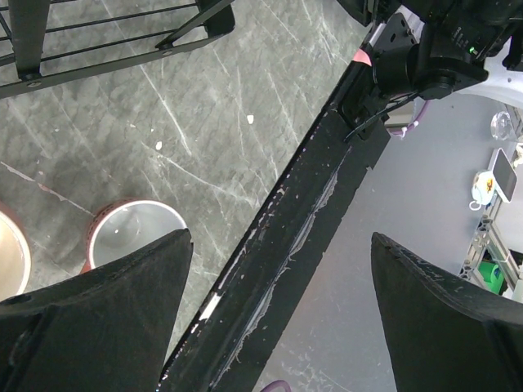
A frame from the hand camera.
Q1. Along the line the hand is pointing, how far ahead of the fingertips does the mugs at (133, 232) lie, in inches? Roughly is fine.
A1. The mugs at (133, 232) is 4 in ahead.

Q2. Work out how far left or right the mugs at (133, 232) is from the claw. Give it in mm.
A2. My estimate is 145 mm left.

